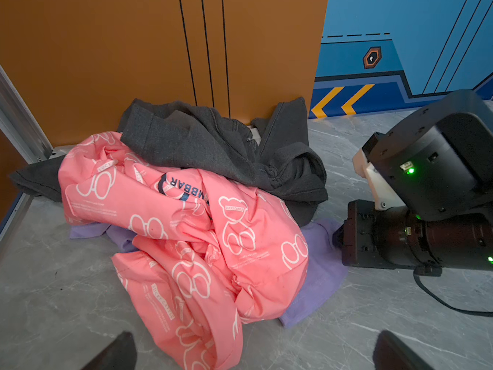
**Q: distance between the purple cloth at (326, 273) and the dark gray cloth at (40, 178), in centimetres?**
roughly 47.1 cm

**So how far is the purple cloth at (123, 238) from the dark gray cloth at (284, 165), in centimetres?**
roughly 22.6 cm

